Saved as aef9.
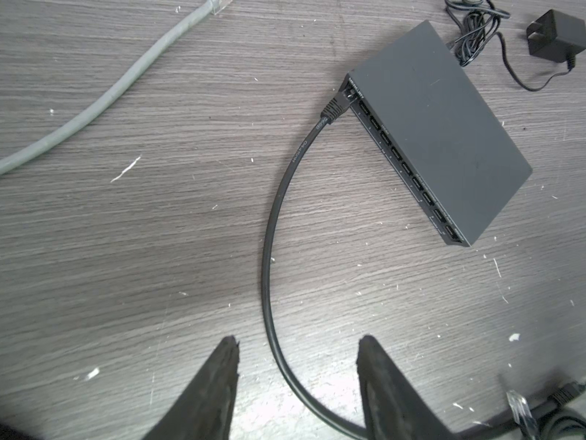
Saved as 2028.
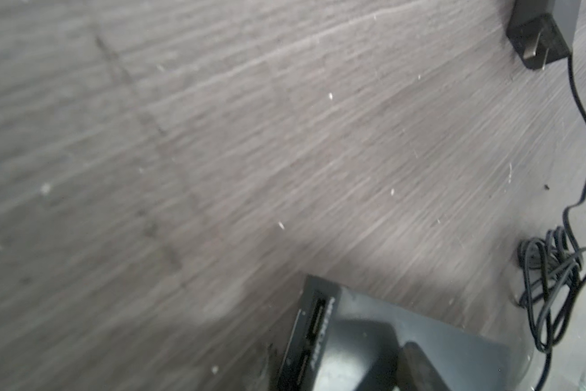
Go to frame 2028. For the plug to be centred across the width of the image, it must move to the left.
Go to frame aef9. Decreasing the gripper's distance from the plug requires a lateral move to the right.
